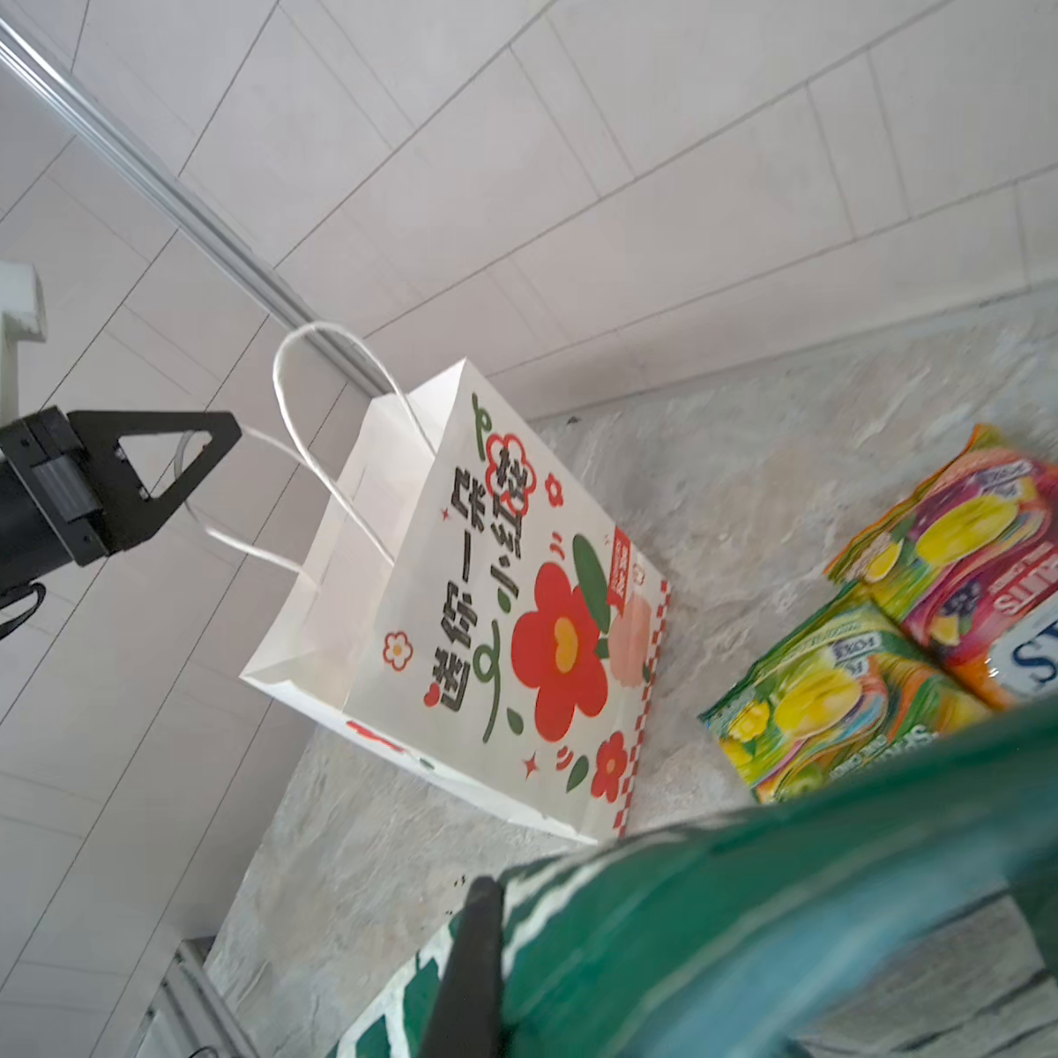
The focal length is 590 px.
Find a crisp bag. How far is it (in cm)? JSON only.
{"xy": [843, 699], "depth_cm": 35.2}
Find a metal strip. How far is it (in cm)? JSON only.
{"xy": [26, 60], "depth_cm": 62.7}
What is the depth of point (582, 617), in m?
0.41
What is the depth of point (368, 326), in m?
0.81
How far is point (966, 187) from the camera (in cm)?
40.1
